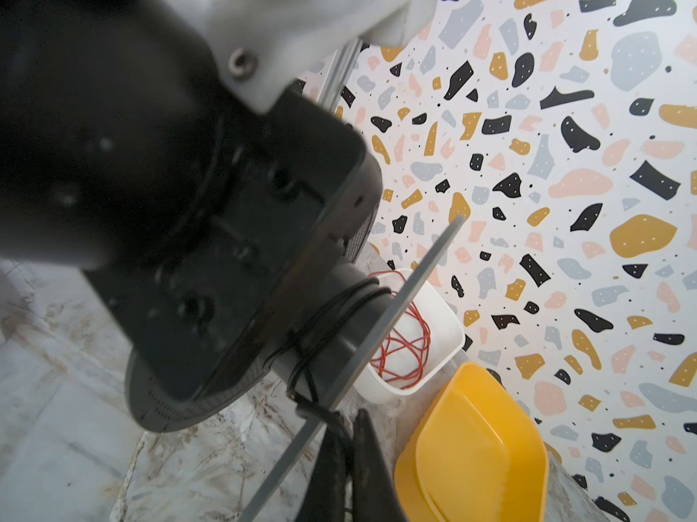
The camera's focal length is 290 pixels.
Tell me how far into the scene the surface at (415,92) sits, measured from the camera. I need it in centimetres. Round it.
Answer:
55
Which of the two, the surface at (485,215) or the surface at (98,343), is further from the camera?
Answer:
surface at (485,215)
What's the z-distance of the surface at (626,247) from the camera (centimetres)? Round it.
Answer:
42
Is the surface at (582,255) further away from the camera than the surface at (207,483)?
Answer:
Yes.
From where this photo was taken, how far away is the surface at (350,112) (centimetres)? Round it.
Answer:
64
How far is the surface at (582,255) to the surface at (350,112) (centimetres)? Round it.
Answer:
50
